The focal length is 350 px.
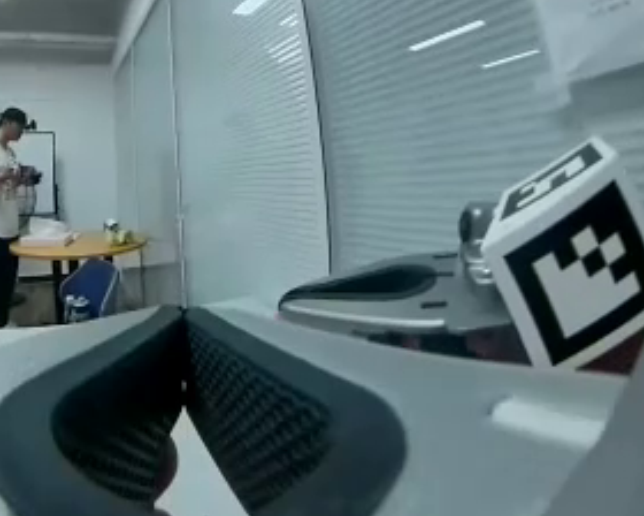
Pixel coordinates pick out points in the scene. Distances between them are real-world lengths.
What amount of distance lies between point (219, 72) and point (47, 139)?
110.86 inches

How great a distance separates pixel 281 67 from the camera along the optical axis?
2.937 ft

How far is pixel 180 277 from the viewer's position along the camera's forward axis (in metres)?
1.829

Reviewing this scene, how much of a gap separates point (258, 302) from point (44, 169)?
3.063 metres

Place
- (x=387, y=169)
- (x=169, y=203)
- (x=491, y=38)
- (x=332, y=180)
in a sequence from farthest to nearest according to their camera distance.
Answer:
(x=169, y=203) > (x=332, y=180) > (x=387, y=169) > (x=491, y=38)

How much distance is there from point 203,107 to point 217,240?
1.913 ft

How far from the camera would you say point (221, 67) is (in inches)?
45.31

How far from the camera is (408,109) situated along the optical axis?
26.27 inches

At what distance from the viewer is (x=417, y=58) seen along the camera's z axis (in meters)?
0.620

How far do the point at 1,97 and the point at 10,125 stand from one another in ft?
5.293

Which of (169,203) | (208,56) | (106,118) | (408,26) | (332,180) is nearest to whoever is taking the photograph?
(408,26)

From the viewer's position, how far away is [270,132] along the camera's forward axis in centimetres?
100.4

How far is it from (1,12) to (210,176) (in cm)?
367.1

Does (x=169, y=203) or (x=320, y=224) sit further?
(x=169, y=203)

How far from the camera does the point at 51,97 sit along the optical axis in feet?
8.889

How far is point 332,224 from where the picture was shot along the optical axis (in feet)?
2.912

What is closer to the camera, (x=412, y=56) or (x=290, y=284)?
(x=412, y=56)

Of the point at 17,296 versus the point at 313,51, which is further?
the point at 17,296

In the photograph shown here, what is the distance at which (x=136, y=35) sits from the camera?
2.034 meters

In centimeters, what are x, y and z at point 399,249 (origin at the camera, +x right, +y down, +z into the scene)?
(15.8, -1.4, 77.0)

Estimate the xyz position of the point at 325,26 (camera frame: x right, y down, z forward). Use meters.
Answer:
(0.044, -0.547, 0.747)

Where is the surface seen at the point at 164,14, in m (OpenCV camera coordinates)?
(-0.848, -1.407, 1.548)

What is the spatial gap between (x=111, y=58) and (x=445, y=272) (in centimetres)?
435.2
